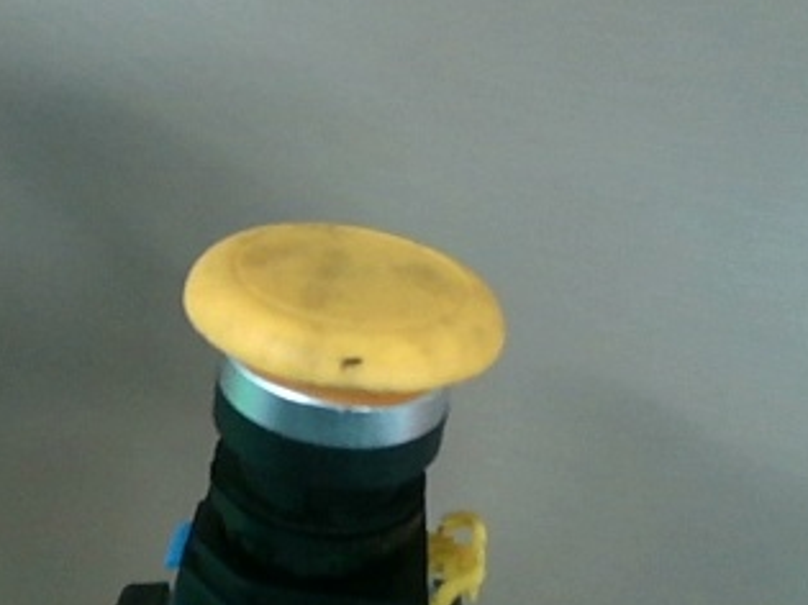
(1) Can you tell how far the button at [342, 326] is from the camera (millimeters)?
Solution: ~118 millimeters.
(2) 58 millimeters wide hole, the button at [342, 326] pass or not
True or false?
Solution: True.
